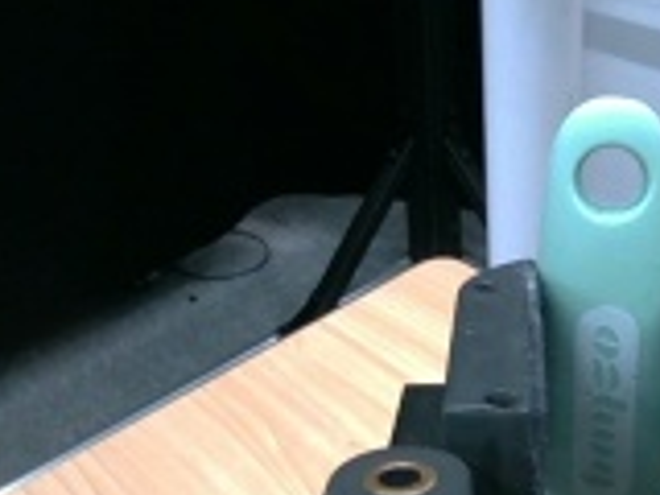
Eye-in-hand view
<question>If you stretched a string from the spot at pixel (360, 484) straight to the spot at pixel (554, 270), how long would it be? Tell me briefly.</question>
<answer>Approximately 42 mm.</answer>
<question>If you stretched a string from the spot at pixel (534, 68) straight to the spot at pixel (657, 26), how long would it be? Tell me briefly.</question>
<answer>Approximately 1541 mm.</answer>
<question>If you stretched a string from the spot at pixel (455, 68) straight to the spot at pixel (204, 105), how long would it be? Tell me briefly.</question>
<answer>Approximately 476 mm.</answer>
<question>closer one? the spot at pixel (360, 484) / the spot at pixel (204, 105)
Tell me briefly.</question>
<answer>Going with the spot at pixel (360, 484).</answer>
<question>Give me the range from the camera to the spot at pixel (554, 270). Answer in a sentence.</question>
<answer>The spot at pixel (554, 270) sits about 101 mm away.</answer>
